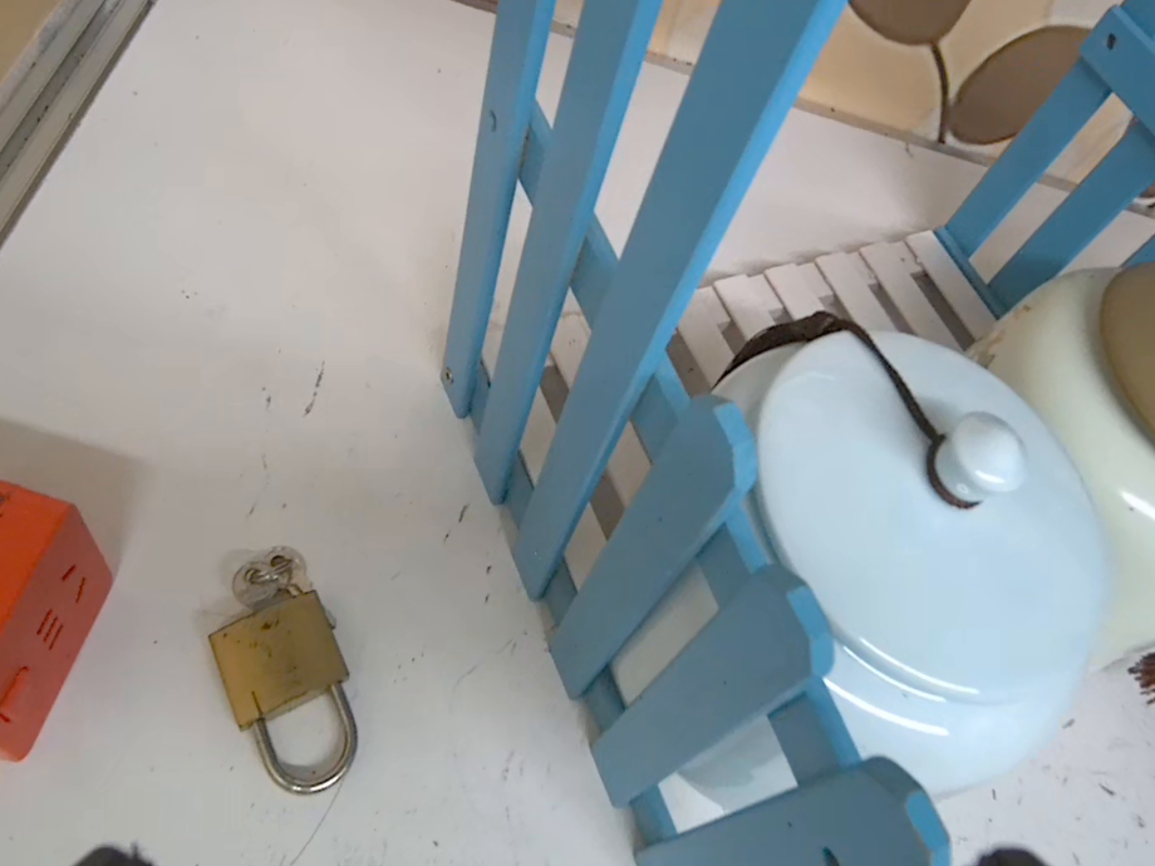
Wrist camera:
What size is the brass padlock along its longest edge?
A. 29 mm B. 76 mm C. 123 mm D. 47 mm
B
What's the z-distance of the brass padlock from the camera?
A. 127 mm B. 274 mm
B
